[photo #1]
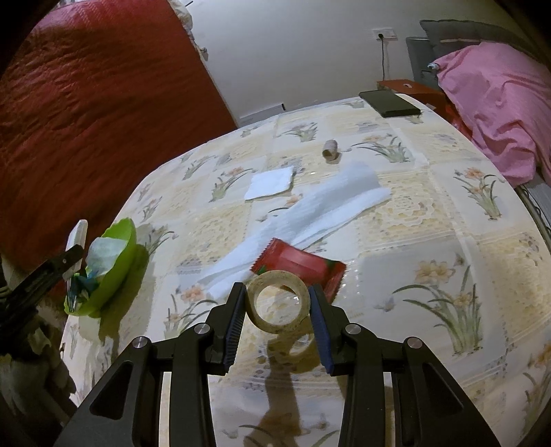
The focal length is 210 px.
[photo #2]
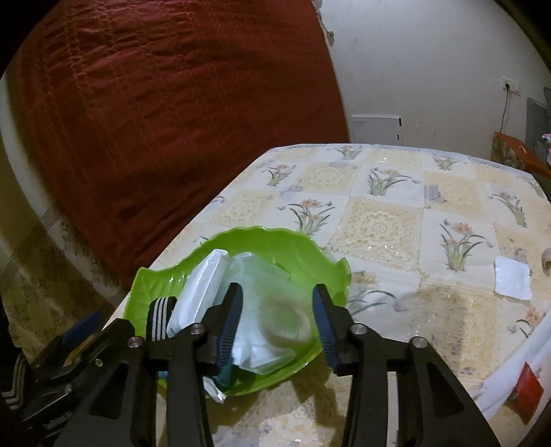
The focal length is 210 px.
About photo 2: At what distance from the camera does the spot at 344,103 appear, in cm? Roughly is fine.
around 140 cm
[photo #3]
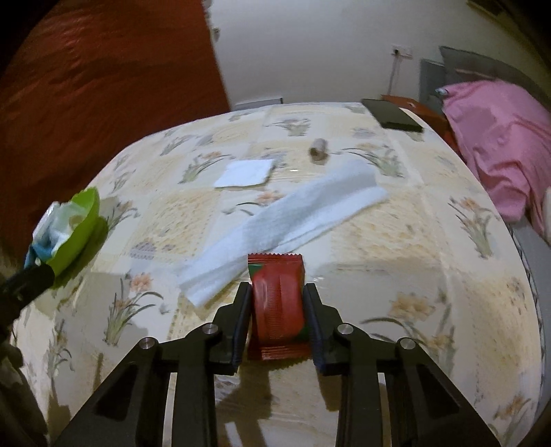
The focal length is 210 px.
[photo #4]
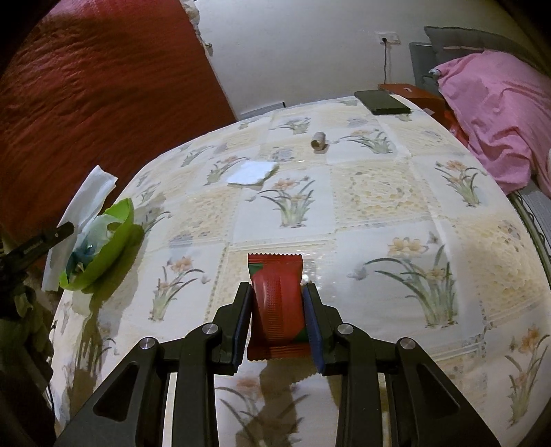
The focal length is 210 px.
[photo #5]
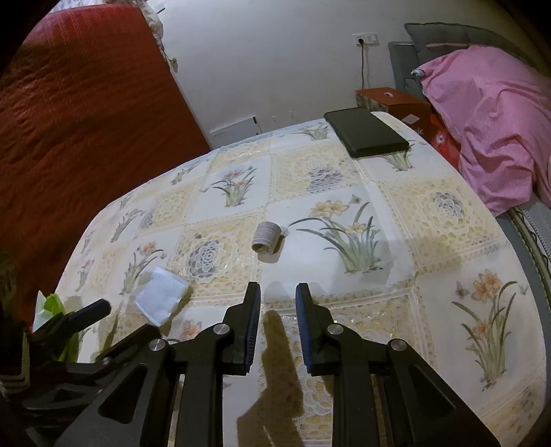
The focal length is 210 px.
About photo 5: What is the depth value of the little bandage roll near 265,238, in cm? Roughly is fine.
around 16 cm
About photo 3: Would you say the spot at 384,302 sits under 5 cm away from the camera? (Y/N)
N
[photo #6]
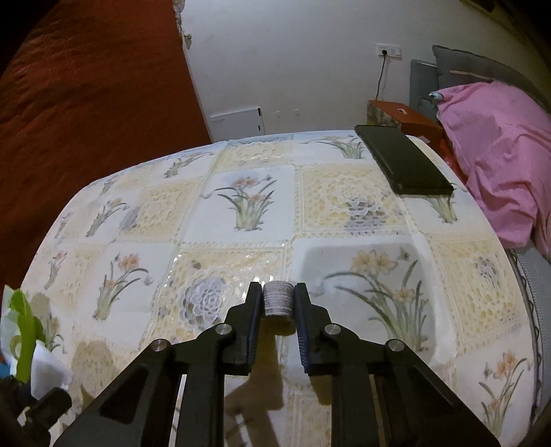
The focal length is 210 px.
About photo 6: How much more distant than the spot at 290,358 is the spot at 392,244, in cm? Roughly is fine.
around 4 cm
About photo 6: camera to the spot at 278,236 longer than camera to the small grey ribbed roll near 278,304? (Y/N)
Y
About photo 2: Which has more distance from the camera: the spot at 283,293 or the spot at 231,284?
the spot at 283,293
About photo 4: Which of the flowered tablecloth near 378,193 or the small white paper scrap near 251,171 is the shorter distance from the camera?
the flowered tablecloth
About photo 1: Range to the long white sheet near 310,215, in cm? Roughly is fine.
around 19 cm
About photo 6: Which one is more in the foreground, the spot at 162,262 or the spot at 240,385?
the spot at 240,385
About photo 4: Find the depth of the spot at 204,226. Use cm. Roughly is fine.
around 24 cm
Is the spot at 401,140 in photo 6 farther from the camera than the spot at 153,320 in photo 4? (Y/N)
Y
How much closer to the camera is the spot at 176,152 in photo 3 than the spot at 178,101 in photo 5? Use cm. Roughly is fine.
89 cm
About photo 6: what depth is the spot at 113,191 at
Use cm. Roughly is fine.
around 28 cm
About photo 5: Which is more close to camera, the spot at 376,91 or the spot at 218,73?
the spot at 376,91
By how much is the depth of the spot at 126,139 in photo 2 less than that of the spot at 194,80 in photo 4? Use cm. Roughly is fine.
72 cm
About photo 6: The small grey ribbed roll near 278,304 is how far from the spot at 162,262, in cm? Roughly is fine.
around 11 cm
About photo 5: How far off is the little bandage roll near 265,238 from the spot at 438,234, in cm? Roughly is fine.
around 14 cm
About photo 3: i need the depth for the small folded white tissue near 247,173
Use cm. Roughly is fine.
around 22 cm
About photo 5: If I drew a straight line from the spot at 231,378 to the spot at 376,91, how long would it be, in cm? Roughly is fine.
around 151 cm
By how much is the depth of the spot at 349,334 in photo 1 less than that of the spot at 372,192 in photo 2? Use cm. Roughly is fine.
20 cm
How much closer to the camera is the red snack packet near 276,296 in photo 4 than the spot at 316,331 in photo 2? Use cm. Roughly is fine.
3 cm
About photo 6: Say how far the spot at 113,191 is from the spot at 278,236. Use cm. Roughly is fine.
around 32 cm
